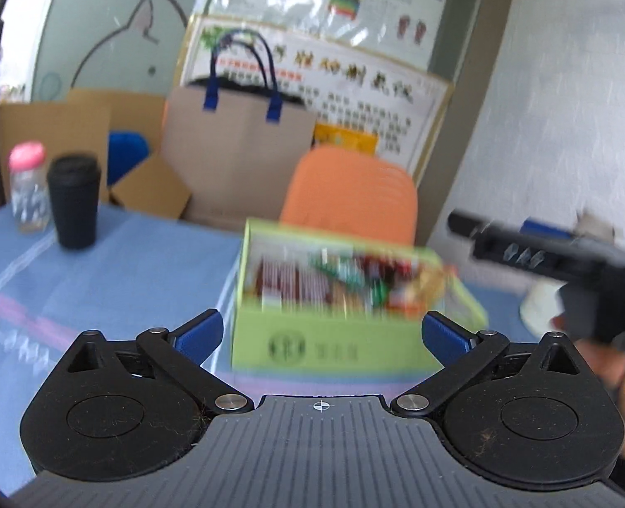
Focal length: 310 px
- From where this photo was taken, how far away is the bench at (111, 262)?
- roughly 35.0 cm
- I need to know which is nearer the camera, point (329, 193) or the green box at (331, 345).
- the green box at (331, 345)
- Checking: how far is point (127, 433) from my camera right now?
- roughly 4.6 cm
